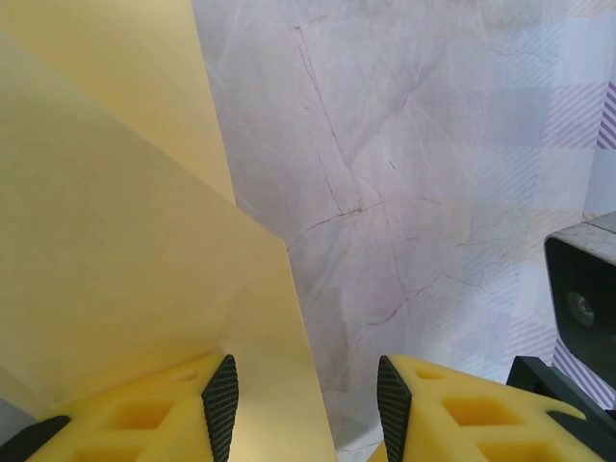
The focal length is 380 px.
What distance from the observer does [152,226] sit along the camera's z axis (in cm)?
7.6

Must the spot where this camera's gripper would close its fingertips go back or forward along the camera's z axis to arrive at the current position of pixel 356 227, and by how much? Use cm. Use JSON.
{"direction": "forward", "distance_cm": 3.4}

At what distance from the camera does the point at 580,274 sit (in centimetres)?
9.6

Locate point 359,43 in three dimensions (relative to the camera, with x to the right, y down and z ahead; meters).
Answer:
(0.017, -0.056, 0.112)

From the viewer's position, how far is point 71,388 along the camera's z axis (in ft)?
0.231

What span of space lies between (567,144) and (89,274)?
40.0 cm

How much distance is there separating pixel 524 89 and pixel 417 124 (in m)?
0.131

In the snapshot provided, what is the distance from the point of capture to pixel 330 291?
0.123 meters

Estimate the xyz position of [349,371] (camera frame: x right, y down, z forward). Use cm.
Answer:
(1.8, 5.1, 14.0)

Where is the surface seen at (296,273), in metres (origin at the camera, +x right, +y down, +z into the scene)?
(-0.002, 0.012, 0.110)

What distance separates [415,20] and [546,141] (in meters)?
0.213

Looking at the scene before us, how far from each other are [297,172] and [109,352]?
0.202 ft

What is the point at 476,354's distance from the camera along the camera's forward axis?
0.252 metres

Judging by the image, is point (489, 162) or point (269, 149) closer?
point (269, 149)

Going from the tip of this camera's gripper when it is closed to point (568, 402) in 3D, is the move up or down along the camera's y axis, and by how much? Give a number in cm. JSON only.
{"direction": "down", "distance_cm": 2.0}

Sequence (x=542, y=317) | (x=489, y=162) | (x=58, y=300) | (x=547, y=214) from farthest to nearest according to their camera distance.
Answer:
1. (x=542, y=317)
2. (x=547, y=214)
3. (x=489, y=162)
4. (x=58, y=300)

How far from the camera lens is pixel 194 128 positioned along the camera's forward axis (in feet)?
0.260

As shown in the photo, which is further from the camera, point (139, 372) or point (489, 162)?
point (489, 162)

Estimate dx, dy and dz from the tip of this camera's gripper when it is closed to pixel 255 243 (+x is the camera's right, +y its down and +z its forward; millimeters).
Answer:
(-13, -32, 3)

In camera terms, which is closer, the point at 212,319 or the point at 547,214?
the point at 212,319

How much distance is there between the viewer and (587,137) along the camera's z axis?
15.99 inches

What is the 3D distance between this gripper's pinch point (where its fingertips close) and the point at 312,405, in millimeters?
39

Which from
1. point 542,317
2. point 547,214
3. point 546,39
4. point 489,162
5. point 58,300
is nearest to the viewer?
point 58,300

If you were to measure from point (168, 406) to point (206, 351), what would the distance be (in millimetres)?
22

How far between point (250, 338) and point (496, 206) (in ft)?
0.618

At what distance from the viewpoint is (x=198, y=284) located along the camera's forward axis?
86mm

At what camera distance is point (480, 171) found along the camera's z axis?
199 millimetres
